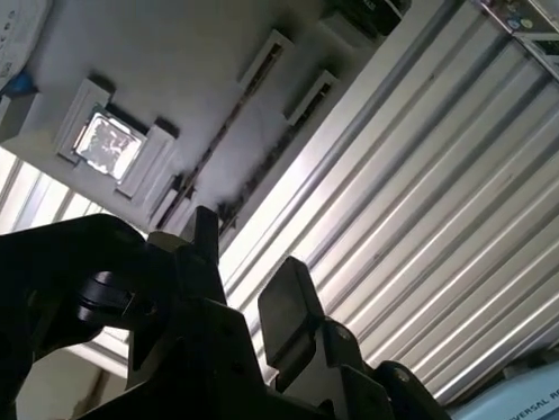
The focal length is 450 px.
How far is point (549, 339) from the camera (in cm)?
37.2
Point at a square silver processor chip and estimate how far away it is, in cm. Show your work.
Pixel: (109, 145)
Edge pixels: (84, 130), (133, 161)
Size in pixels = √((133 - 84)² + (161 - 130)²) = 58 px
Actual size ≈ 3.6 cm
Depth = focal length × actual size / size in pixels = 450 × 3.6 / 58 = 27.9 cm
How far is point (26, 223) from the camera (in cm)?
32.8
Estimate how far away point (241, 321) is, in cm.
9.4
